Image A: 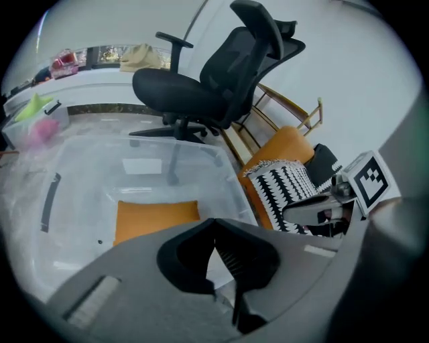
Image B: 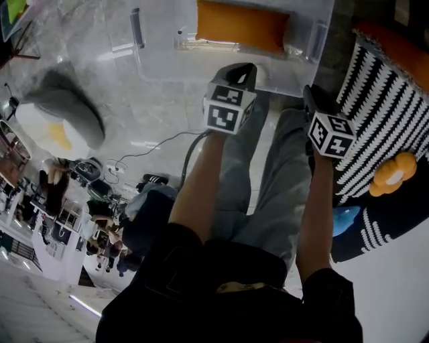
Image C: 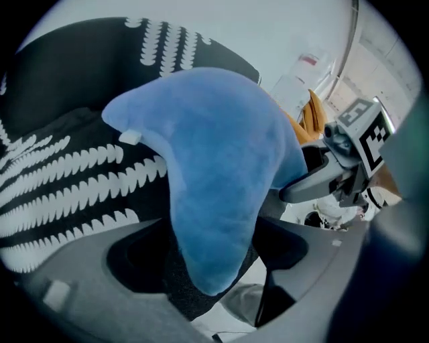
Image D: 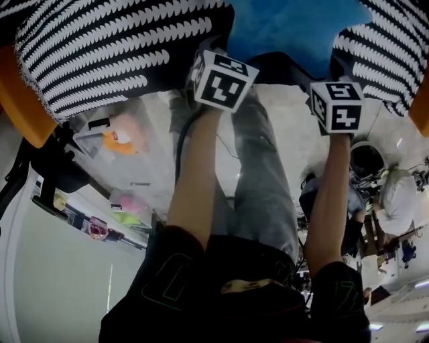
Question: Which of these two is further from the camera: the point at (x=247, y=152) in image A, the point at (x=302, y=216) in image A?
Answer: the point at (x=247, y=152) in image A

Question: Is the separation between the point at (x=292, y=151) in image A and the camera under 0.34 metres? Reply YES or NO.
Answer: NO

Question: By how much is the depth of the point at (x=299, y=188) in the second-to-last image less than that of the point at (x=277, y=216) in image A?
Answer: 0.257 metres

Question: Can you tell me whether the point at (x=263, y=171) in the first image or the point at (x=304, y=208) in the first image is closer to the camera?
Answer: the point at (x=304, y=208) in the first image

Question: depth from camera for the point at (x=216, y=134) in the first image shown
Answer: approx. 0.608 metres

